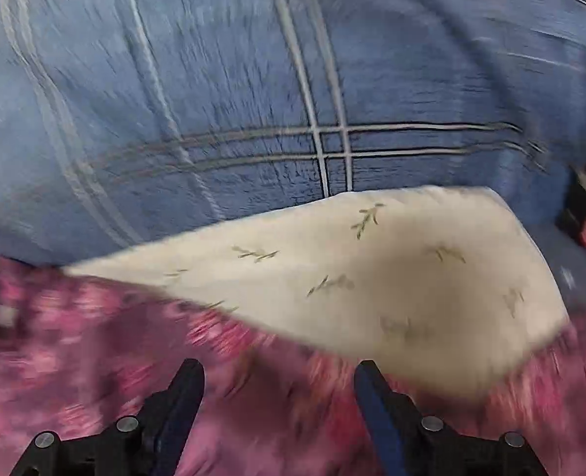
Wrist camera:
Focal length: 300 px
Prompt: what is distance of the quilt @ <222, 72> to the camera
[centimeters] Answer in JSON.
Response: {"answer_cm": 13.3}

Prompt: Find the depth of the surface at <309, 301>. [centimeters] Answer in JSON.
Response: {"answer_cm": 16.0}

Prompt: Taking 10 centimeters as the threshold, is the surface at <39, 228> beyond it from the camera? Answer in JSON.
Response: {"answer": true}

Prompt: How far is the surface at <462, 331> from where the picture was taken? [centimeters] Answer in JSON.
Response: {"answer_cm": 13.3}

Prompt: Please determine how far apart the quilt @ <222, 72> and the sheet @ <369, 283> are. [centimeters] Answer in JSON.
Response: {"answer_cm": 13.4}

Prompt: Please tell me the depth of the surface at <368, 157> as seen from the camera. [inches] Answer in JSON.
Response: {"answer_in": 6.6}

